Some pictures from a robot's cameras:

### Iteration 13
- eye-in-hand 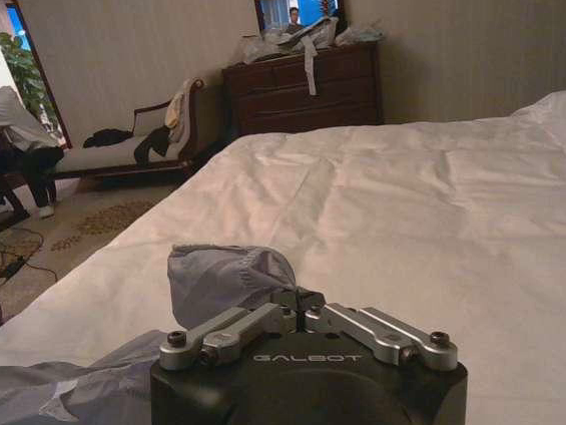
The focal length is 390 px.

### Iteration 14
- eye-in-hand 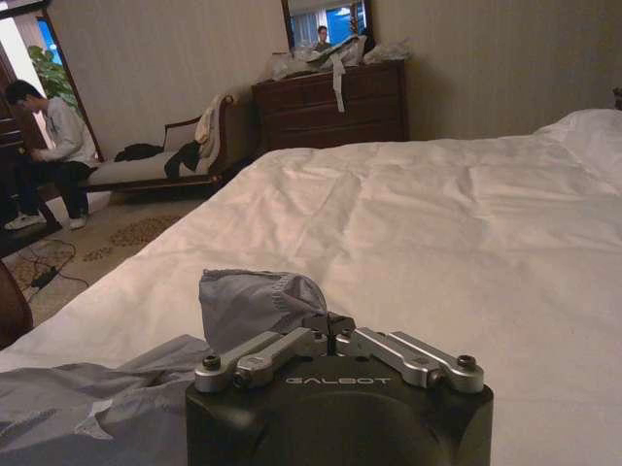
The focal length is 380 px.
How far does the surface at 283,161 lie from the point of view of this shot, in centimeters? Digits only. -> 151
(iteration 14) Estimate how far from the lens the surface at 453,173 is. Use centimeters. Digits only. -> 107
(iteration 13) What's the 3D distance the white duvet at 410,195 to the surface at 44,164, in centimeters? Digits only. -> 356
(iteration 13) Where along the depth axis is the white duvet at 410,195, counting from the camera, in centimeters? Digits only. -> 87
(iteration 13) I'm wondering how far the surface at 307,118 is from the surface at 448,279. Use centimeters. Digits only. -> 262
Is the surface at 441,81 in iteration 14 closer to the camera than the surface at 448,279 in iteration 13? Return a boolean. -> False
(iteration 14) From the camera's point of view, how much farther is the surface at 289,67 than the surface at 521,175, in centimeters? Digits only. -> 200
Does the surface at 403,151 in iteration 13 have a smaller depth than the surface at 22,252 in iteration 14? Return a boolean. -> True
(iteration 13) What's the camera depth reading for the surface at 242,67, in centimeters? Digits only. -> 300
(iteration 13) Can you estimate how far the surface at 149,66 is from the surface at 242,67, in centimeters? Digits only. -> 125
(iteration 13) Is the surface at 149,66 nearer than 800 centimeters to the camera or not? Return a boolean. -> True
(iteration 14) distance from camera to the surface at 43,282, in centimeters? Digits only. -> 238
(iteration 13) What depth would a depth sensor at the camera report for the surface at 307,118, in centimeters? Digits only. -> 305
